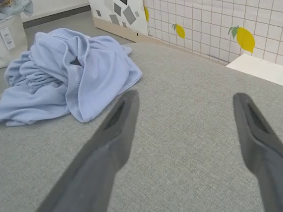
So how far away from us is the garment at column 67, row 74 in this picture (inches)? 12.4
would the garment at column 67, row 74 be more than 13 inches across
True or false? False.
